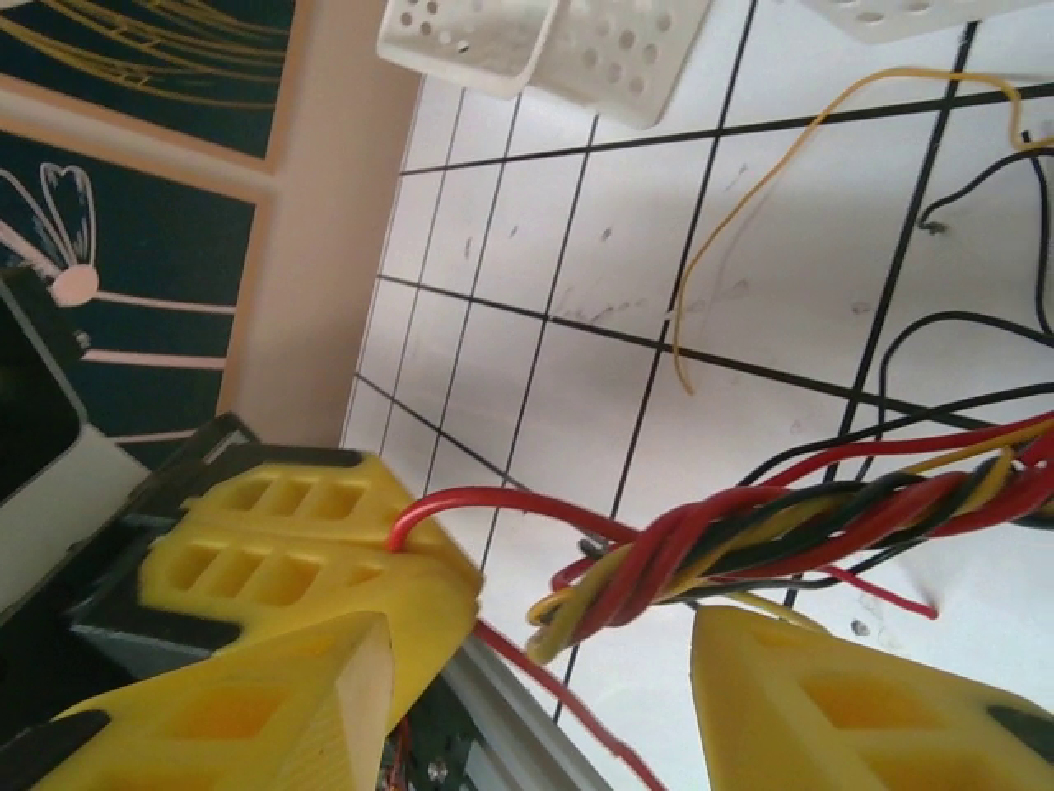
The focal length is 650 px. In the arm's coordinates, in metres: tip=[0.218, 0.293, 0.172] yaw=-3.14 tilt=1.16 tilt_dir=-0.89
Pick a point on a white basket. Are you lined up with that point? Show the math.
White basket: pixel (613, 56)
Spot straight below the gripper: (597, 640)
Gap right in the picture ≈ -0.084 m (measured parallel to the ground, though from here the point appears right of the landing spot)
Gap up in the picture ≈ 0.248 m
Picture right, in the arm's axes = (cos(yaw), sin(yaw)) = (cos(-3.14), sin(-3.14)) = (-1.000, -0.002)
Picture up, in the arm's axes = (-sin(yaw), cos(yaw)) = (0.002, -1.000)
Move = gap right · picture right + gap up · picture up = -0.084 · (-1.000, -0.002) + 0.248 · (0.002, -1.000) = (0.084, -0.248) m
New position = tip + move = (0.218, 0.293) + (0.084, -0.248) = (0.302, 0.045) m
Distance to move = √(0.084² + (-0.248)²) = 0.262 m
Lined up (within 0.02 m)? 0.262 ≥ 0.02, so no
